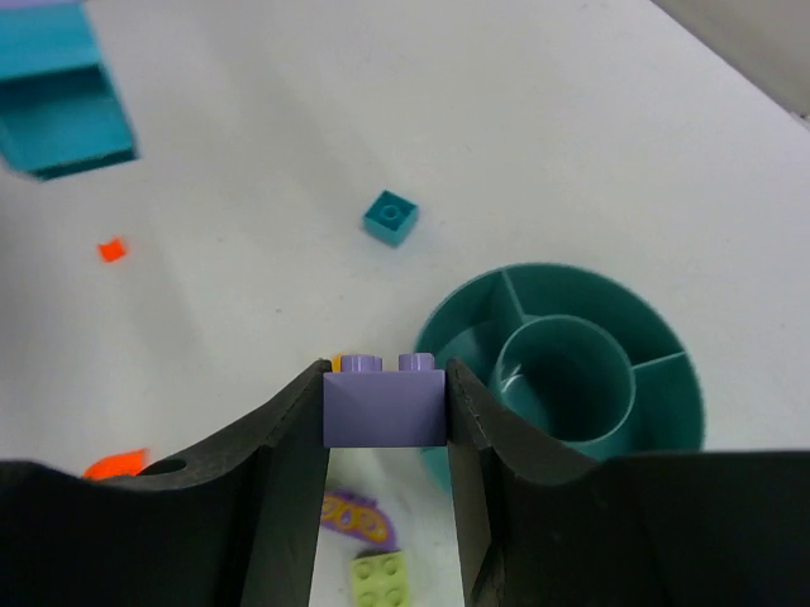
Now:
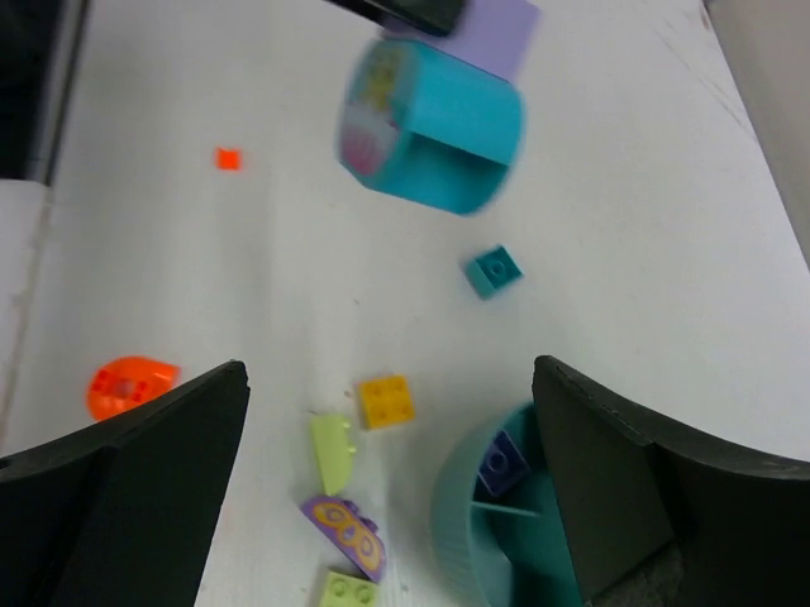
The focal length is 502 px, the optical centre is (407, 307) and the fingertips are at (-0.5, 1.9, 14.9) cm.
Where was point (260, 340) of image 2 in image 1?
[209, 390]
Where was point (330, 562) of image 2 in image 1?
[352, 551]
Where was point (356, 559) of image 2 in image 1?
[365, 538]
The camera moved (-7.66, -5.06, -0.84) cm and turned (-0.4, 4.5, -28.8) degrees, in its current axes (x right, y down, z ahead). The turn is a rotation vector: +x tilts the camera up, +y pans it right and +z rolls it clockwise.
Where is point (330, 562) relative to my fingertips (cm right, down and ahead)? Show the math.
Same point in image 1: (352, 551)
Lens distortion: small
With the camera's turn undone = (352, 551) rotated by (0.4, -4.5, 28.8) degrees = (201, 484)
Disparity in x = 201 - 330 = -129 px
Pixels from centre = 201 - 407 = -206 px
Depth = (focal length · move right - pixels from centre · move ahead) / disparity = (502 · (-7.66) - (-206) · (-0.84)) / (-129) = (-3845.32 - 173.04) / (-129) = -4018.36 / (-129) = 31.2 cm
Right of the camera ≈ -4.8 cm
Down from the camera ≈ 16.0 cm
Offset = (right, down, depth) - fingertips = (-4.8, 16.0, 31.2) - (-0.5, 1.9, 14.9) = (-4.3, 14.1, 16.3) cm
Would closing now pinch that exact spot? no
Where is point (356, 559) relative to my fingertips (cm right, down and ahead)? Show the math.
Same point in image 1: (365, 538)
Lens distortion: small
With the camera's turn undone = (365, 538) rotated by (0.4, -4.5, 28.8) degrees = (219, 479)
Disparity in x = 219 - 356 = -137 px
Pixels from centre = 219 - 407 = -188 px
Depth = (focal length · move right - pixels from centre · move ahead) / disparity = (502 · (-7.66) - (-188) · (-0.84)) / (-137) = (-3845.32 - 157.92) / (-137) = -4003.24 / (-137) = 29.2 cm
Right of the camera ≈ -3.0 cm
Down from the camera ≈ 14.8 cm
Offset = (right, down, depth) - fingertips = (-3.0, 14.8, 29.2) - (-0.5, 1.9, 14.9) = (-2.5, 12.9, 14.3) cm
Would closing now pinch that exact spot? no
